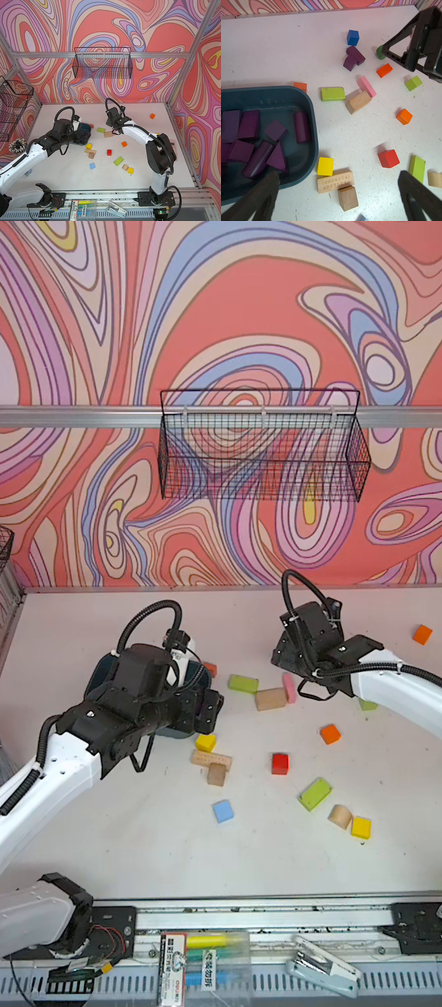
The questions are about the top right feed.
The gripper's remaining advance to be level with the bin at pixel (238,91) is 144 millimeters.
From the hand camera's perspective, the bin at pixel (238,91) is offset from the gripper centerline by 15 millimeters up.
The side-to-side move that centers the gripper on the bin at pixel (238,91) is 175 millimeters to the left.
